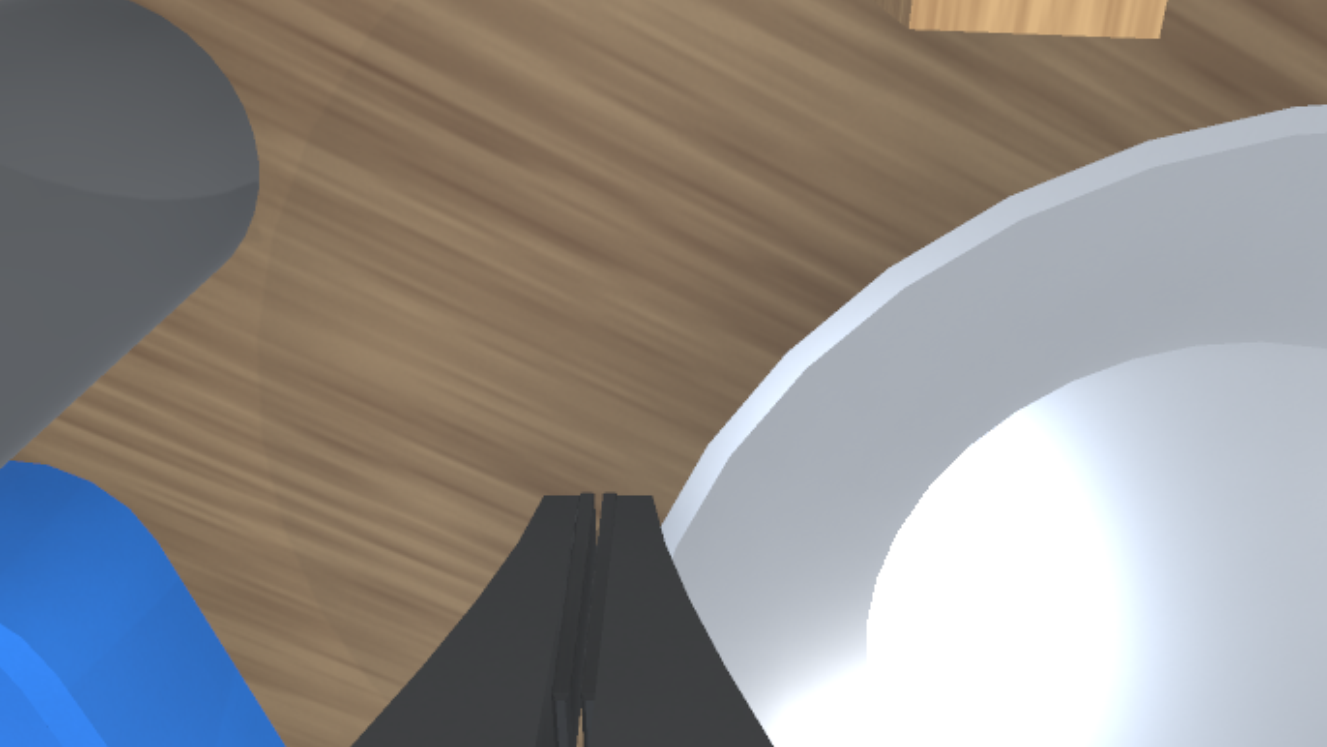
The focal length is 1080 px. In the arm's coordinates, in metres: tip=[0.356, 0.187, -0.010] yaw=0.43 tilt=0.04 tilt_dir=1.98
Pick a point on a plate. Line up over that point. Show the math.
Plate: pixel (1130, 467)
Spot straight below the gripper: (612, 422)
Offset right in the image ≈ 0.072 m
Offset up in the image ≈ -0.006 m
Image right, in the arm's axes = (cos(yaw), sin(yaw)) = (cos(0.43), sin(0.43)) = (0.909, 0.417)
Image up, in the arm's axes = (-sin(yaw), cos(yaw)) = (-0.417, 0.909)
Move = offset right × image right + offset up × image up = 0.072 × (0.909, 0.417) + (-0.006) × (-0.417, 0.909) = (0.068, 0.025) m
New position = tip + move = (0.356, 0.187) + (0.068, 0.025) = (0.424, 0.212) m
Length of the move = √(0.068² + 0.025²) = 0.072 m
Lined up before the move (within 0.02 m)? 0.072 ≥ 0.02, so no
